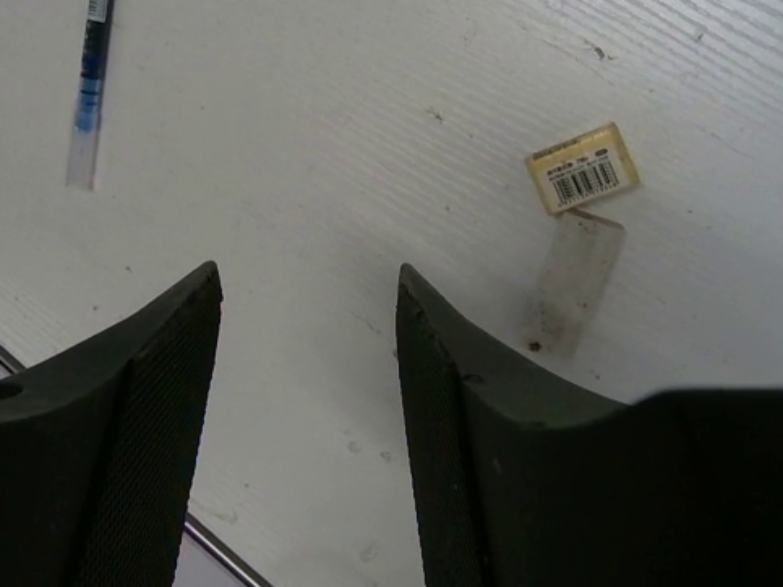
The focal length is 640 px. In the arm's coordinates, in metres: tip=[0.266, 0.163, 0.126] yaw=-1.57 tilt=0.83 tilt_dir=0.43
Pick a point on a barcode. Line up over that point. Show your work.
Barcode: at (599, 177)
Going straight down, the gripper lands at: (438, 211)
Offset right in the image ≈ 0.059 m
Offset up in the image ≈ 0.018 m
Image right, in the arm's axes = (cos(yaw), sin(yaw)) = (cos(-1.57), sin(-1.57)) = (0.001, -1.000)
Image up, in the arm's axes = (-sin(yaw), cos(yaw)) = (1.000, 0.001)
Move = offset right × image right + offset up × image up = 0.059 × (0.001, -1.000) + 0.018 × (1.000, 0.001) = (0.018, -0.059) m
New position = tip + move = (0.266, 0.163) + (0.018, -0.059) = (0.284, 0.104) m
Length of the move = √(0.018² + (-0.059)²) = 0.062 m
Lined up already (within 0.02 m)? 0.062 ≥ 0.02, so no
